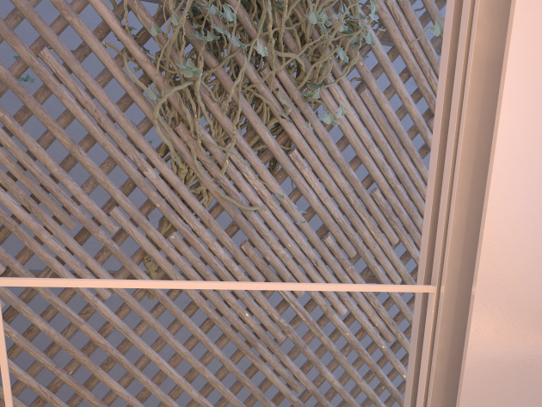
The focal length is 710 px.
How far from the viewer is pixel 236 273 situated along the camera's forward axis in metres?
2.48

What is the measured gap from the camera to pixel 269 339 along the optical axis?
2.53m

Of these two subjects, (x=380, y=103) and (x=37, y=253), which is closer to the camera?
(x=37, y=253)

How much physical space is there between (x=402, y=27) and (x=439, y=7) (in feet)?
0.67

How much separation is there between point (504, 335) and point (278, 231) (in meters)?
1.61

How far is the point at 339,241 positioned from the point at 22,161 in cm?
102

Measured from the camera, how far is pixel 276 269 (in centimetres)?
254

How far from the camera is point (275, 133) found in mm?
2592

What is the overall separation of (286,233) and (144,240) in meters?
0.48

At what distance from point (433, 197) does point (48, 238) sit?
4.85ft

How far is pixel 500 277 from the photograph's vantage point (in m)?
0.93

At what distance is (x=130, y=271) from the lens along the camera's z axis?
2.34 m

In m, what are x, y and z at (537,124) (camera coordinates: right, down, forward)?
(0.32, -0.09, 0.94)

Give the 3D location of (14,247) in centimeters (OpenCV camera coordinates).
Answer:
(-120, 21, 362)

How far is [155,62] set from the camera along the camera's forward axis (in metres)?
2.38

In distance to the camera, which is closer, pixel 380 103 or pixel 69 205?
pixel 69 205

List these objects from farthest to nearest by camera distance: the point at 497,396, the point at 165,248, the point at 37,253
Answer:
the point at 165,248 > the point at 37,253 > the point at 497,396

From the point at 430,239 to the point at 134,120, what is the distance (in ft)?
9.43

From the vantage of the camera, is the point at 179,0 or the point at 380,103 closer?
the point at 179,0

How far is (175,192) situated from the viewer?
2.42 metres

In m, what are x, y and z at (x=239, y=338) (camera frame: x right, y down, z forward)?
(-0.12, 0.44, 2.49)

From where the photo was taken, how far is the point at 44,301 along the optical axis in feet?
12.0

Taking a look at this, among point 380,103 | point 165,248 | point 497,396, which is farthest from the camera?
point 380,103
